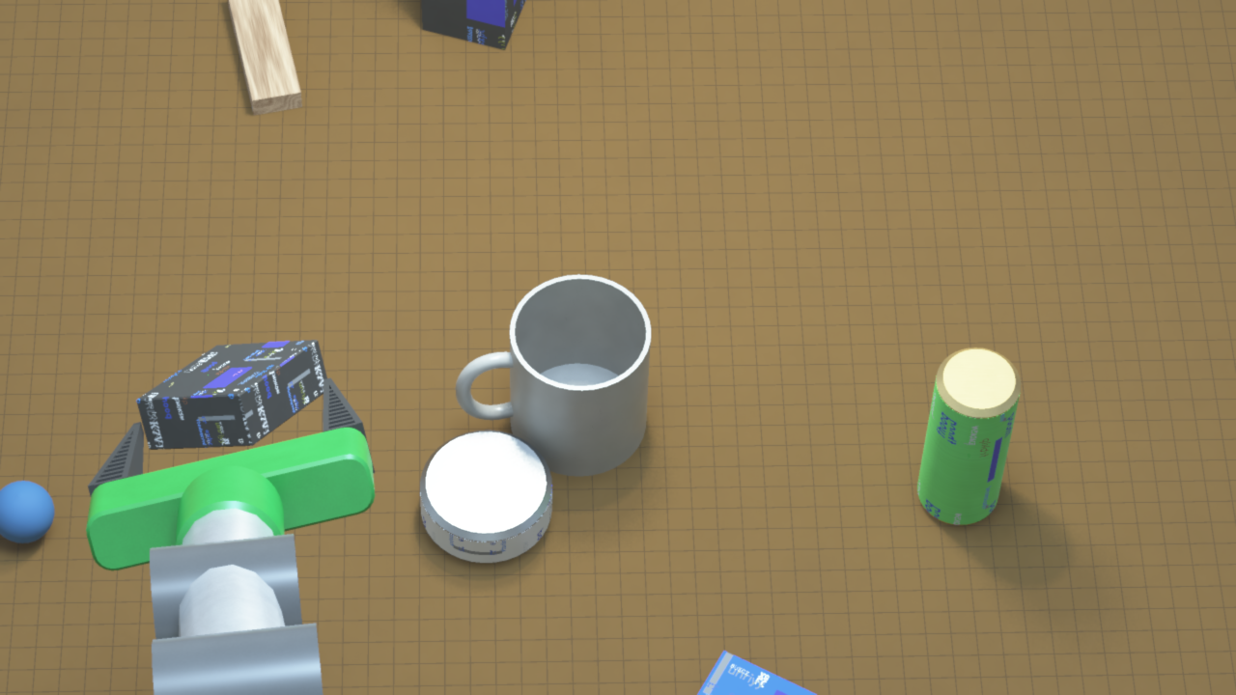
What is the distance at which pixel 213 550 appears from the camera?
1.550 metres

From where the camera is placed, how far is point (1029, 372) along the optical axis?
2.338 metres

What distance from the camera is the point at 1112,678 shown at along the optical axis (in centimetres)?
220.5

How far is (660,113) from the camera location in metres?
2.458

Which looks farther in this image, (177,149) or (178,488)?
(177,149)

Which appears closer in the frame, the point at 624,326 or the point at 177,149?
the point at 624,326

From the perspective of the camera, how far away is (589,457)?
7.429ft

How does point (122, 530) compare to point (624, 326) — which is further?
point (624, 326)

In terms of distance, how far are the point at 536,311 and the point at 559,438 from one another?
0.277 feet

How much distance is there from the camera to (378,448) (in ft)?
7.517

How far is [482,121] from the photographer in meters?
2.450

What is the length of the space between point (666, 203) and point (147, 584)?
1.502ft

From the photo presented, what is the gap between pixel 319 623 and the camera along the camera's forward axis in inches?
87.18

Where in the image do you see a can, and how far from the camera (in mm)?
(486, 496), 2230 mm

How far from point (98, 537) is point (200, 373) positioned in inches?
8.20

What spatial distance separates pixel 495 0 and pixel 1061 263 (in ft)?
1.429

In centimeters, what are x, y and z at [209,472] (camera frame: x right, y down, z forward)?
(-19.6, 6.0, 167.1)

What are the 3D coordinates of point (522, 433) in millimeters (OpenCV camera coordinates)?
(-62, 56, 2275)
